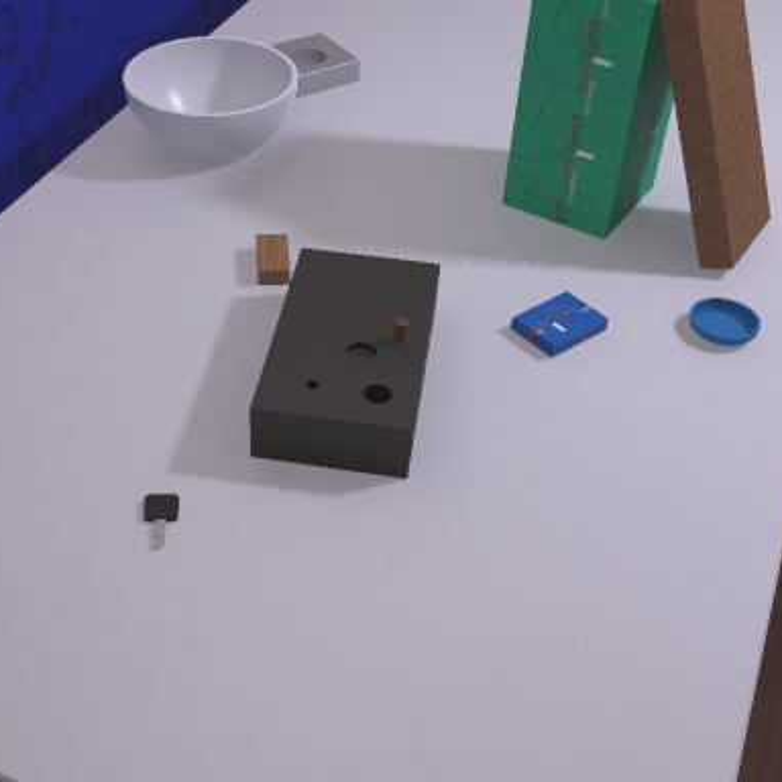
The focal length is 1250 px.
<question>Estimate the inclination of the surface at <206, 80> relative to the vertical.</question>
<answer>30 degrees</answer>
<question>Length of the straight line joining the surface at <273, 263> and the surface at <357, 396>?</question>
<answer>19.7 cm</answer>
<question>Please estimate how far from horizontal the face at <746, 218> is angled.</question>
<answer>69 degrees</answer>
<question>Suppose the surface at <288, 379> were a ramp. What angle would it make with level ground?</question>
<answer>0 degrees</answer>
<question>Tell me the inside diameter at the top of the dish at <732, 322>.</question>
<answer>4.5 cm</answer>
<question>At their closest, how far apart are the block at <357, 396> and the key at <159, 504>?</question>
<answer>5.9 cm</answer>
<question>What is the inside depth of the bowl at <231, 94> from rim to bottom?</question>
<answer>5.7 cm</answer>
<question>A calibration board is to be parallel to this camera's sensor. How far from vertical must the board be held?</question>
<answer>40 degrees</answer>
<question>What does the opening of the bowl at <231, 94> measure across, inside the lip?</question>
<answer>14.2 cm</answer>
